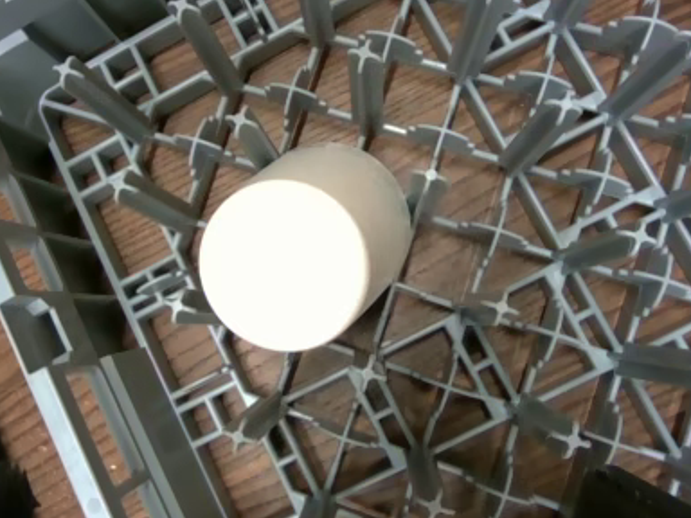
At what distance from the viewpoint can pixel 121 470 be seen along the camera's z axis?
0.298m

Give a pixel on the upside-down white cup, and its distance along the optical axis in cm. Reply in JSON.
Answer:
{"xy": [305, 249], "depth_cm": 18.3}

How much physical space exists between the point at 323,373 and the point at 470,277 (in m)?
0.087

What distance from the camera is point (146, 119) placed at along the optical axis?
0.297 metres

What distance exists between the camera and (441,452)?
0.924 feet

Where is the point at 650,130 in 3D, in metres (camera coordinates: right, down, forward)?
(0.144, -0.061, 0.289)

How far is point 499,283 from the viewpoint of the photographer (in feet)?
0.955

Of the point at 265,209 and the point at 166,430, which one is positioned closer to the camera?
the point at 265,209

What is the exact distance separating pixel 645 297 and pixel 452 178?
0.341 ft

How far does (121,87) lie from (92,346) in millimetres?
142

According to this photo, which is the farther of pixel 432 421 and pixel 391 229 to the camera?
pixel 432 421

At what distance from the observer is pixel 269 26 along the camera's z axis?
314 millimetres

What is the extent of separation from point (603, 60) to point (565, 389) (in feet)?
0.529

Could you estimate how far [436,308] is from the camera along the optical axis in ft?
0.964

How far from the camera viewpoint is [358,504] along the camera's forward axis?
28.6 centimetres

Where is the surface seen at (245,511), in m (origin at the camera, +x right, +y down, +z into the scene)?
(-0.051, 0.129, 0.291)

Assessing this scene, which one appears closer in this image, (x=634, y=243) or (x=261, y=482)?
(x=634, y=243)

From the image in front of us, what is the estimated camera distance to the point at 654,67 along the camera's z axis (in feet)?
0.775
